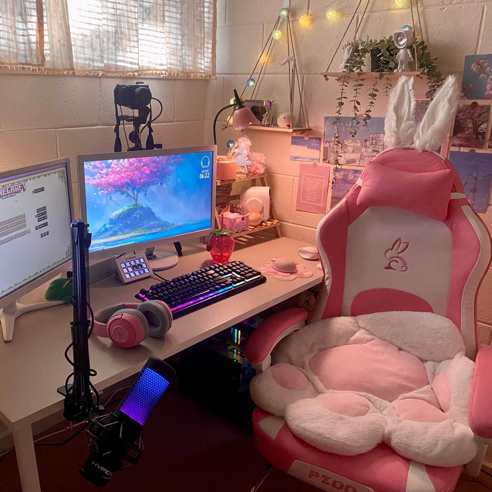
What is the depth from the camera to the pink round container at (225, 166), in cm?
189.9
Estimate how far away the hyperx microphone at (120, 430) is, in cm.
86.9
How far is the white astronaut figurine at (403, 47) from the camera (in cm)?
158.7
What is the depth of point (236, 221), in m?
1.948
